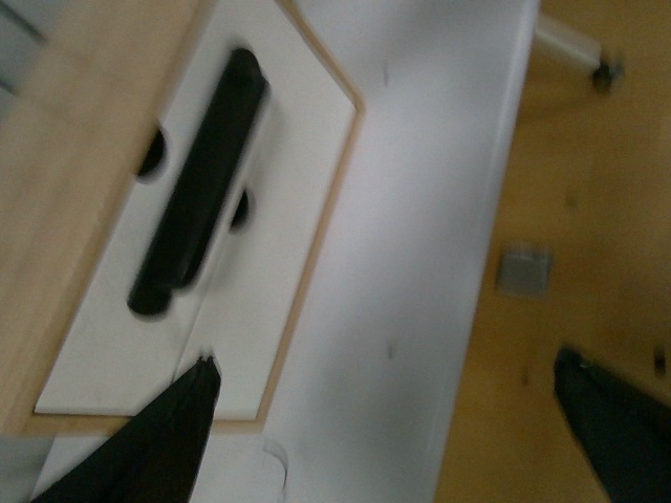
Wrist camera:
1. what depth is point (242, 115) at
Use meters. Just the number.
0.285
2. Is point (605, 399) nearer to the camera than point (20, 291), or the other way round?
point (605, 399)
3. Compute the depth of point (611, 457) in camera coordinates. Use meters. Just the number.
0.081
4. i need the depth for point (376, 172)
Use meters. Just the number.
0.414
5. what is distance of point (231, 87) to the camera
Use meters. Just the number.
0.289
6. Looking at this photo, what's the depth of point (112, 352) (meters)? Just the number.
0.256
7. Straight-line distance, point (605, 399) to point (231, 87) (meters)? Just the number.
0.283
